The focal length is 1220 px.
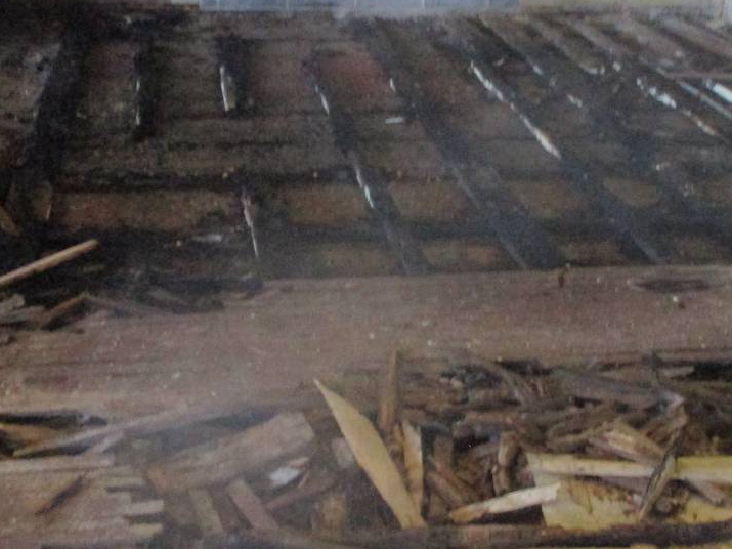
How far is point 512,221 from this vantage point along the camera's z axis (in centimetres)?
459

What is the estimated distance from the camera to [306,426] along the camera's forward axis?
3.09 m

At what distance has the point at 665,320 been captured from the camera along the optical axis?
12.1 feet

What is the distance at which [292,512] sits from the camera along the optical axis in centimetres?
283

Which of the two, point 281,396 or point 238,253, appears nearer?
point 281,396

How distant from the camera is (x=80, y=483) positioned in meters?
2.89

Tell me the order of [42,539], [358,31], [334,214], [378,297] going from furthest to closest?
[358,31], [334,214], [378,297], [42,539]

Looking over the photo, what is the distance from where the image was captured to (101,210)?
4600mm

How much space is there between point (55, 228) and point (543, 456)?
219cm

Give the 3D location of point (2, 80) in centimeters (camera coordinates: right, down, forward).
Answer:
(-178, -96, 611)

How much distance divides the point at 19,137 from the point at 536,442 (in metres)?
3.11

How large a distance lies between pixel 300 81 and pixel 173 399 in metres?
3.40

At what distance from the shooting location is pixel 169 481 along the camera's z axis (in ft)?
9.53

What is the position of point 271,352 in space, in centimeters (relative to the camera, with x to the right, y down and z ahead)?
(-26, 22, 347)

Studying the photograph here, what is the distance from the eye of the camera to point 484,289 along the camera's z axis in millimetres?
3880

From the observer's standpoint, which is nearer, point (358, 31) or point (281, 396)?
point (281, 396)

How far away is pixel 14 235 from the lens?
168 inches

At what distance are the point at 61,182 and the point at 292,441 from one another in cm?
223

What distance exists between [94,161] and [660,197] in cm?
233

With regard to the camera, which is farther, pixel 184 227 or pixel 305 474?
pixel 184 227

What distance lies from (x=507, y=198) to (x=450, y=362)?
5.05ft

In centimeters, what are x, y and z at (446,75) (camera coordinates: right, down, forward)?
(44, -108, 656)

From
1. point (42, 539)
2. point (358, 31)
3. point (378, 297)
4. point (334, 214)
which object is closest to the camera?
point (42, 539)
